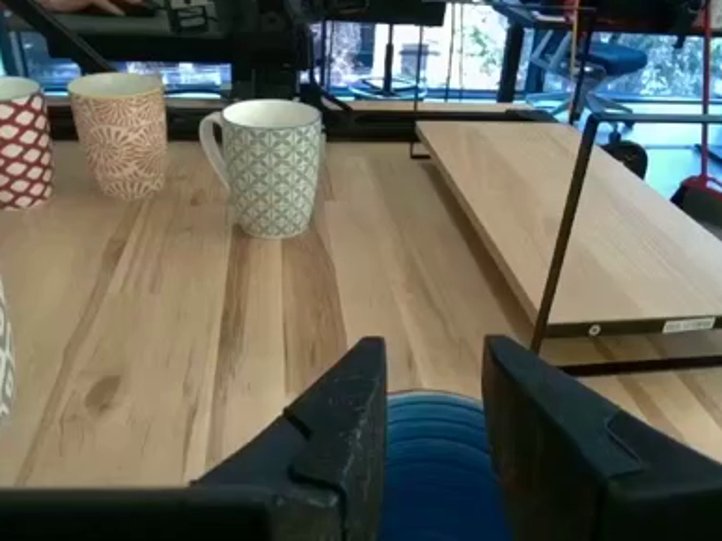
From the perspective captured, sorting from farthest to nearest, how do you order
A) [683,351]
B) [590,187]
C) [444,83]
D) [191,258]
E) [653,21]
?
[444,83] > [653,21] > [590,187] > [191,258] > [683,351]

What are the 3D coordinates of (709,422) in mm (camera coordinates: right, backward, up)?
(218, -372, -95)

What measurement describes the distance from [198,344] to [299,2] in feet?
1.016

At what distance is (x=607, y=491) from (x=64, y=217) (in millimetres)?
590

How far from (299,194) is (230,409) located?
223mm

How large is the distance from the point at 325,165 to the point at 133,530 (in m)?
0.684

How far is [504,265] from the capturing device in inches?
17.41

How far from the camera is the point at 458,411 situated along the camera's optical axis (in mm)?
242

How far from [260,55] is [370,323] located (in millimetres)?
400

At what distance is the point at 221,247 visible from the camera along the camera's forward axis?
532mm

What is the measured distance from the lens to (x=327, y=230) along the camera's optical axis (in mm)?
569

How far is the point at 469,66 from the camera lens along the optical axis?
3.402 meters

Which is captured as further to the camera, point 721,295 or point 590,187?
point 590,187

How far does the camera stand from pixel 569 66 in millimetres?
3310

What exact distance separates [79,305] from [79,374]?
0.260ft

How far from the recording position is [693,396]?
391 mm

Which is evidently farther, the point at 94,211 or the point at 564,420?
the point at 94,211

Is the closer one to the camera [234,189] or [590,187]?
[234,189]

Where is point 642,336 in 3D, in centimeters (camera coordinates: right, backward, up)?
(20.5, -43.4, -4.8)

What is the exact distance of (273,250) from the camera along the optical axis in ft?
1.738

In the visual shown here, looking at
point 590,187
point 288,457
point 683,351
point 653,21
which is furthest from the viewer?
point 653,21

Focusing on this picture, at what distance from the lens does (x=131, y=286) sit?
0.474m

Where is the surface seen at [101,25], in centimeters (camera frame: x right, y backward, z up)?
(-43.9, -102.5, 41.6)
